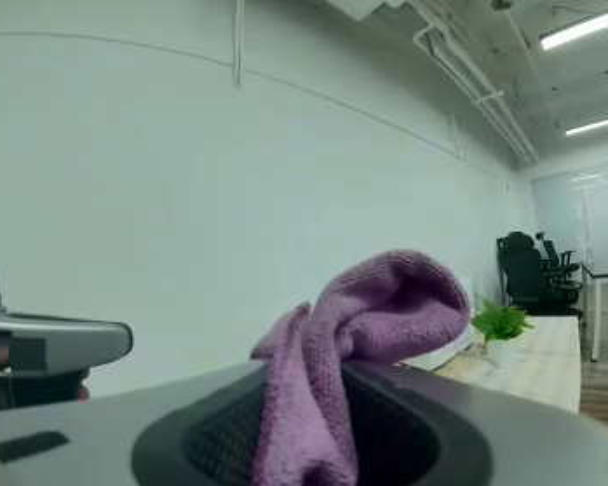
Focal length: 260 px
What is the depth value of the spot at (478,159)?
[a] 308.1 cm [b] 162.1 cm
a
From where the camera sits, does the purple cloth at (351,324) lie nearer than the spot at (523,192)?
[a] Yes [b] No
a
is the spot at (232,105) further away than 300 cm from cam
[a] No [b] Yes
a
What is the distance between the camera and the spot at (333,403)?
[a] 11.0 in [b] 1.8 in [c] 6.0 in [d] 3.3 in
d
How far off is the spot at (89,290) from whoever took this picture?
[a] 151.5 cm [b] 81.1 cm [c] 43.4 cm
b
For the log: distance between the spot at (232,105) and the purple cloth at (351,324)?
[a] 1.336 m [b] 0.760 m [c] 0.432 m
a
